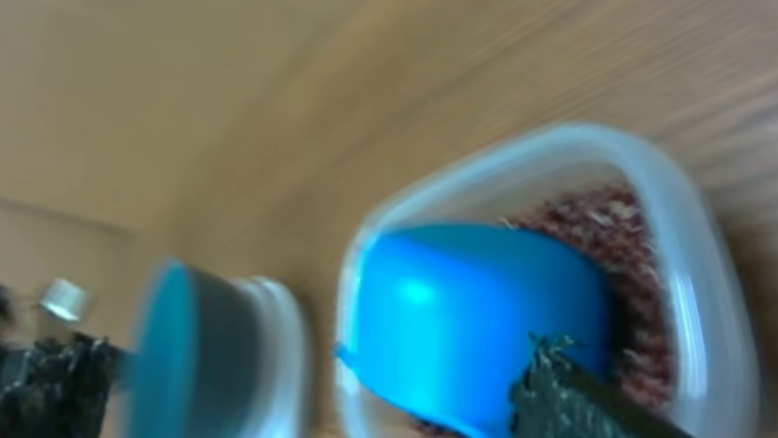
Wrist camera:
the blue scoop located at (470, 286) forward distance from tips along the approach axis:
3in
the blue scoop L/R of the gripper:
right
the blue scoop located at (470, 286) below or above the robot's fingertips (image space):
above
